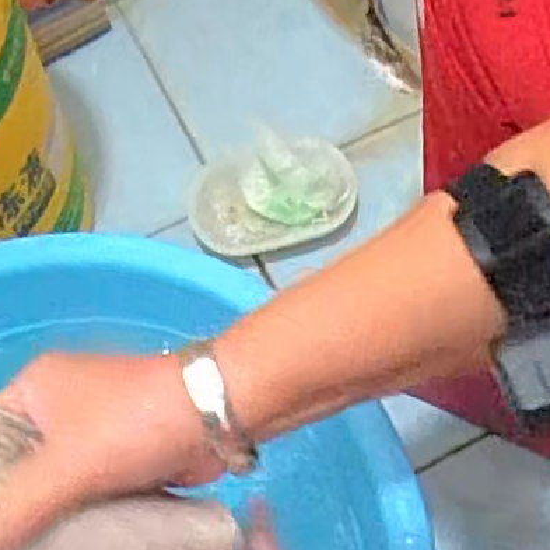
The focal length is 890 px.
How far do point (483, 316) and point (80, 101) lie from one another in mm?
671

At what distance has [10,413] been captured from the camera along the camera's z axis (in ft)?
1.184

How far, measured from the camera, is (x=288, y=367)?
33.3cm

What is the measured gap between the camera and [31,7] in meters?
0.889

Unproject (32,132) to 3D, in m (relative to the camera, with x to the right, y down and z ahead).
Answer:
(-0.187, -0.110, 0.675)

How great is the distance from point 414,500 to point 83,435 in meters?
0.246

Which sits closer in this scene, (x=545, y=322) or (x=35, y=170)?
(x=545, y=322)

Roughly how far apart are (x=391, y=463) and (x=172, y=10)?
62.3 centimetres

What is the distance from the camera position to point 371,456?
0.527 metres

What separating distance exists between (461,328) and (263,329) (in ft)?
0.242

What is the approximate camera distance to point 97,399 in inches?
13.66

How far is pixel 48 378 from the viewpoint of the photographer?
36.5cm

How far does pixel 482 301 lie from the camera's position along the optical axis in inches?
12.75

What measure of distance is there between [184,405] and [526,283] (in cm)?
13.3

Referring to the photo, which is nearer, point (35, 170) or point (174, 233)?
point (35, 170)

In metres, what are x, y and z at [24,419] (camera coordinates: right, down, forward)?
(-0.100, 0.057, 0.362)

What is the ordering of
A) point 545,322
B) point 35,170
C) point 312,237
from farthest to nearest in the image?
point 312,237 → point 35,170 → point 545,322

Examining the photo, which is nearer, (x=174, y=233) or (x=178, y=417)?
(x=178, y=417)

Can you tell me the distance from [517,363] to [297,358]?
0.078 metres

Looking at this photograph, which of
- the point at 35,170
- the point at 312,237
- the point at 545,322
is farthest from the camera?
the point at 312,237

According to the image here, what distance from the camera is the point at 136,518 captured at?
0.350 metres

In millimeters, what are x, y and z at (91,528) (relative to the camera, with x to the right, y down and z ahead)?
(-69, 95, 347)

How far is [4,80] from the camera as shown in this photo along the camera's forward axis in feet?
1.947
